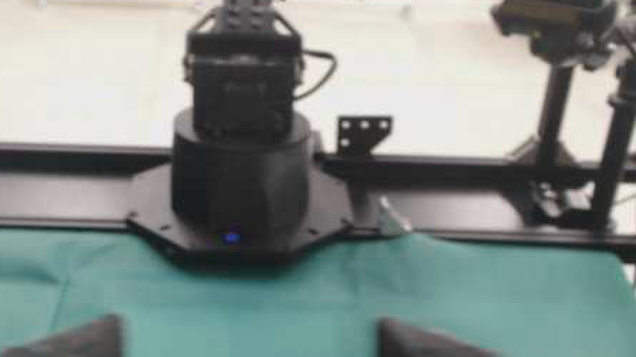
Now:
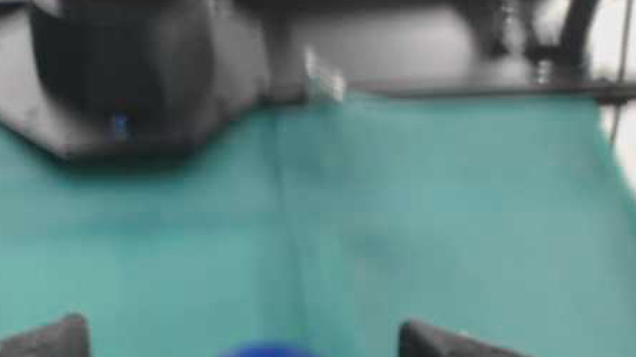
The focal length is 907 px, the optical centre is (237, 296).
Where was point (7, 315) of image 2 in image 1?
[140, 352]
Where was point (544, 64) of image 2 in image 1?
[574, 229]
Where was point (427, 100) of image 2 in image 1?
[477, 244]
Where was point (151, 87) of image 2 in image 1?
[260, 212]
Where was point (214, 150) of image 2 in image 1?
[304, 263]
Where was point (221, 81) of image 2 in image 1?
[312, 217]
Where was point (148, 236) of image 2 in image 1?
[251, 313]
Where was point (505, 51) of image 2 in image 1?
[542, 219]
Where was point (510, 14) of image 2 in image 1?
[546, 195]
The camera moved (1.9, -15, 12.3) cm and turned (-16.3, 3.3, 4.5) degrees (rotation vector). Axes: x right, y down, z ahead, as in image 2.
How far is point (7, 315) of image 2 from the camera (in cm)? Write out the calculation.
In image 1: (140, 352)
Lens distortion: small
Corrected for the turn = (140, 352) rotated by (16.3, -3.3, -4.5) degrees = (78, 100)
Parallax in y = 100 - 315 = -215 px
Pixels from centre = 100 - 296 = -196 px
Depth = (focal length · move down - pixels from centre · move ahead) / parallax = (907 · (-15) - (-196) · 12.3) / (-215) = (-13605 - (-2410.8)) / (-215) = -11194.2 / (-215) = 52.1 cm
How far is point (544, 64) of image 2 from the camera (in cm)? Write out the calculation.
In image 1: (574, 229)
Lens distortion: small
Corrected for the turn = (574, 229) rotated by (16.3, -3.3, -4.5) degrees = (519, -66)
Parallax in y = -66 - 64 = -130 px
Pixels from centre = -66 - 296 = -362 px
Depth = (focal length · move down - pixels from centre · move ahead) / parallax = (907 · (-15) - (-362) · 12.3) / (-130) = (-13605 - (-4452.6)) / (-130) = -9152.4 / (-130) = 70.4 cm
